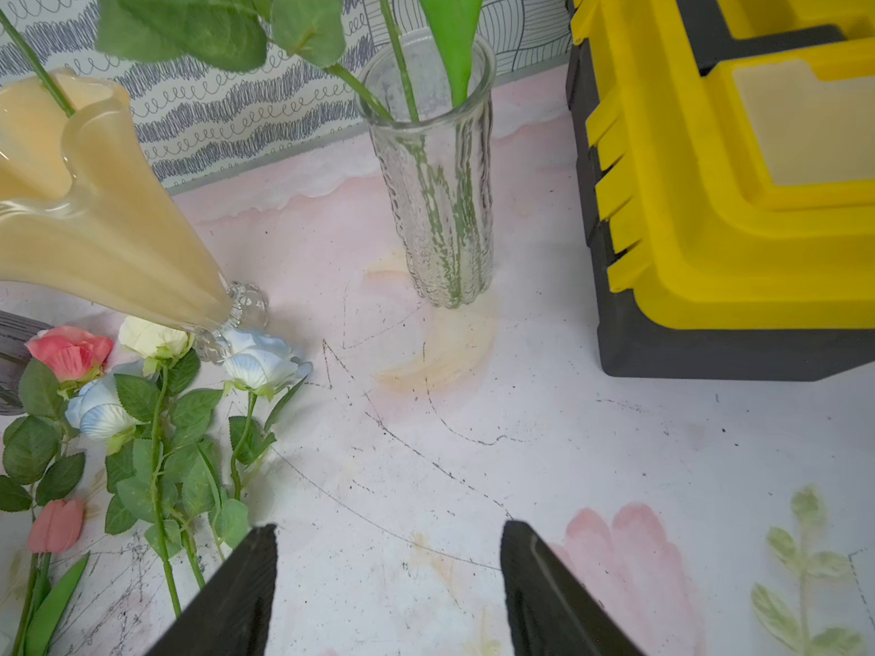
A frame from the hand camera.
Laterally, the pink tulip bud lies away from the gripper tips by 11.9 inches to the left.
The fingertips would draw even with the pink tulip bud after a forward move of 6.6 inches.
